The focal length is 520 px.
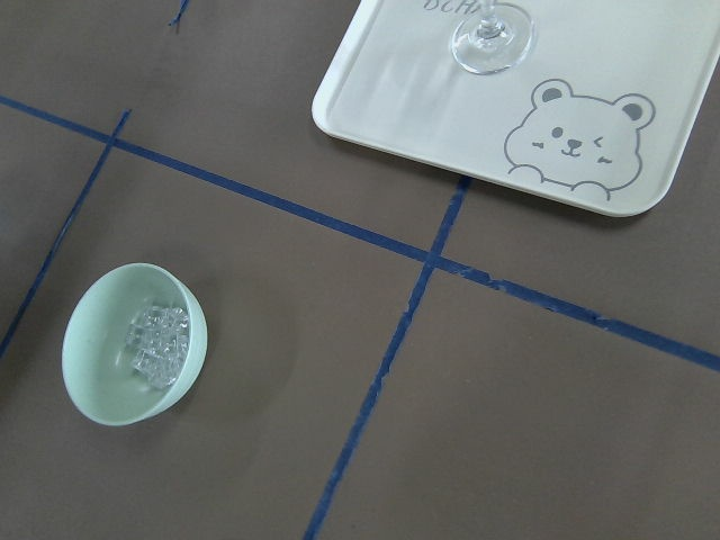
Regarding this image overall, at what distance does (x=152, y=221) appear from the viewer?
536 mm

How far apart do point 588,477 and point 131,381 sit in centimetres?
38.9

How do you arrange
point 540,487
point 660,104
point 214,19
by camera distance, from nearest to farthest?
1. point 540,487
2. point 660,104
3. point 214,19

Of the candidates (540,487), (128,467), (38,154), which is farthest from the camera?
(38,154)

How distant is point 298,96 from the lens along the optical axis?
20.28 inches

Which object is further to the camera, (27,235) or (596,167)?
(27,235)

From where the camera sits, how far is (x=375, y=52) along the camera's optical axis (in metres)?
0.495

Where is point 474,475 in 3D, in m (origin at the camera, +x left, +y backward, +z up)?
(-0.081, -0.371, -0.148)

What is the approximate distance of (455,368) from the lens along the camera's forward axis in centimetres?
39.6

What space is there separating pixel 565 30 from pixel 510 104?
0.256 feet

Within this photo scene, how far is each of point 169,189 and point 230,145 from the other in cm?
7.9

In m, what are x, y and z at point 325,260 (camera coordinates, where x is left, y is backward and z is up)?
(0.031, -0.457, 0.007)

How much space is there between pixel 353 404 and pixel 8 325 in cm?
41.0

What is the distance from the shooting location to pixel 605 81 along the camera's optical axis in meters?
0.414

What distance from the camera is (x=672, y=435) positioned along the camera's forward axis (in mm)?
338

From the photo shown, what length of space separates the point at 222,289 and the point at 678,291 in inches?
14.63

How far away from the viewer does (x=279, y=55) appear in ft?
1.763

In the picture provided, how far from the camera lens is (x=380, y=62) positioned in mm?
490

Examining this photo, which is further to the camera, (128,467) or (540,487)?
(128,467)

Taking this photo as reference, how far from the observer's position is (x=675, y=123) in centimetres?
38.7

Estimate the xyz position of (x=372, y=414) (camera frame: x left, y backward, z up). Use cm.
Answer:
(-0.9, -40.8, -11.5)

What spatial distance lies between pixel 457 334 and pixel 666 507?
173 millimetres

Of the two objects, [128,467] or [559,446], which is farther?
[128,467]
